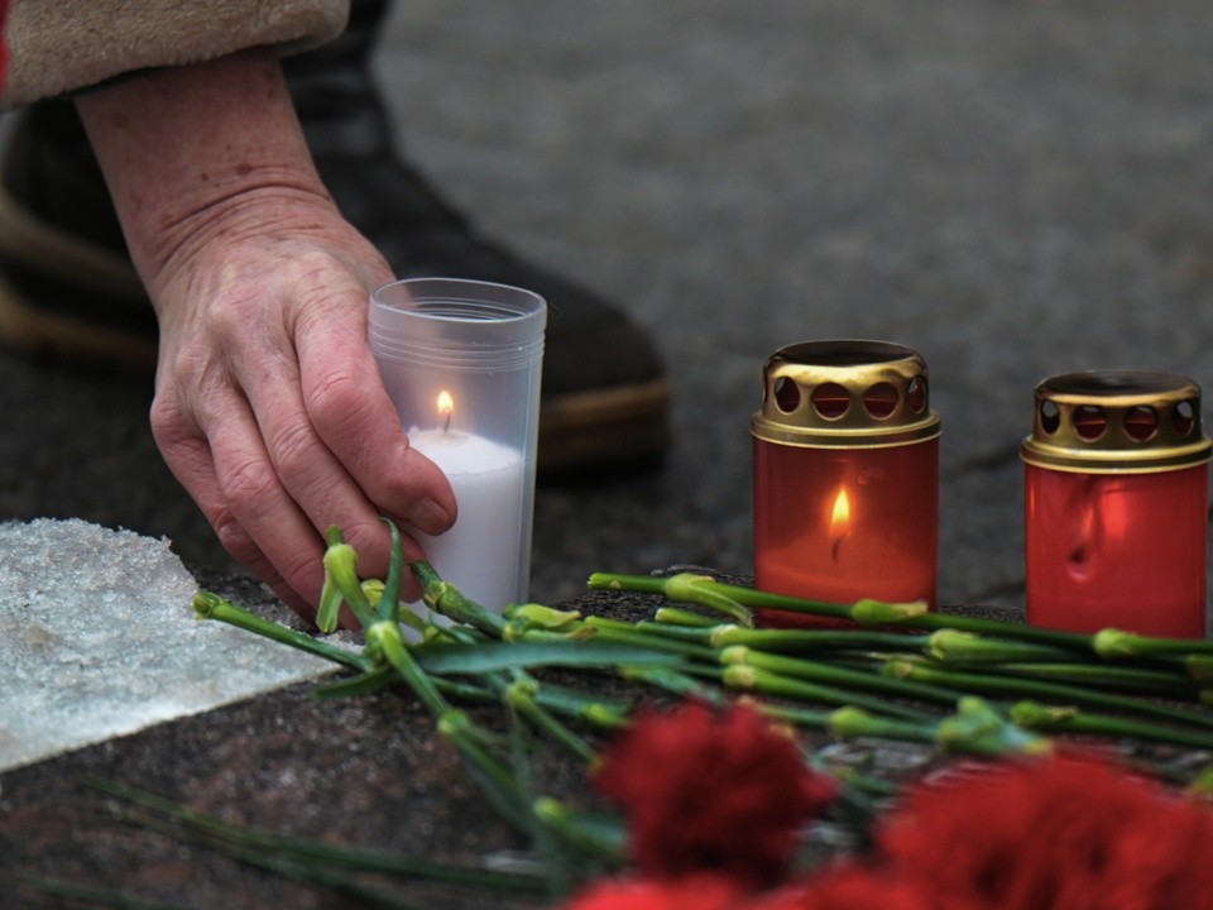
Guess how far the gold candle lid seen at (844, 396) is from the lens. Answer in cm. Reply in plain English. Answer: The gold candle lid seen at (844, 396) sits 88.8cm from the camera.
What's the range from the camera to the red glass candle holder seen at (847, 475), in cm? Reply in plain English. Answer: Along the camera's viewing axis, the red glass candle holder seen at (847, 475) is 89.2cm out.
i need the depth for the white candle seen at (478, 516)
Answer in cm. Reply in plain English. Answer: The distance between the lens and the white candle seen at (478, 516) is 95.2cm.
Based on this photo, what's the distance between the red glass candle holder seen at (847, 475) and the gold candle lid seen at (844, 396), in cm? Reply in plain English. Answer: The distance from the red glass candle holder seen at (847, 475) to the gold candle lid seen at (844, 396) is 2.8cm.
What's the camera depth reading for the plastic candle cup seen at (469, 417), in cm? Reply in plain English. Answer: From where the picture was taken, the plastic candle cup seen at (469, 417) is about 96.2cm away.
Ranking the surface at (1184, 515) and the red carnation seen at (712, 793) by distance from the camera, which comes out farther? Reply in plain English. Answer: Of the surface at (1184, 515) and the red carnation seen at (712, 793), the one farther from the camera is the surface at (1184, 515).
is the camera less than 170cm away from the surface at (440, 664)
(yes/no) Answer: Yes
What is the direct line distance between the white candle seen at (478, 516) and the plastic candle cup seen at (469, 417), in cm? Reply in plain English. Answer: Going straight from the white candle seen at (478, 516) to the plastic candle cup seen at (469, 417) covers 3.8cm.
